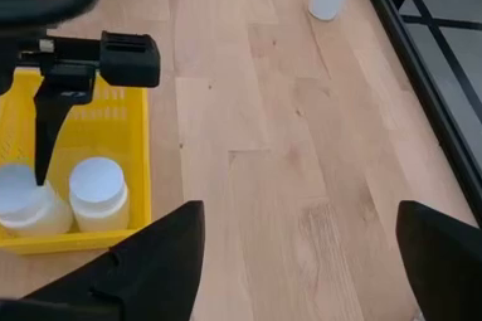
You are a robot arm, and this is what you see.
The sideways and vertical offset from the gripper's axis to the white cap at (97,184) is 121 millimetres to the left and 66 millimetres down.
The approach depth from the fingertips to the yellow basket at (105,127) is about 270 millimetres.
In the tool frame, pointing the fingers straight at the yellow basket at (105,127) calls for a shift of 156 millimetres to the left and 63 millimetres down.
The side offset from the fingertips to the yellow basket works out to 156 millimetres to the left.
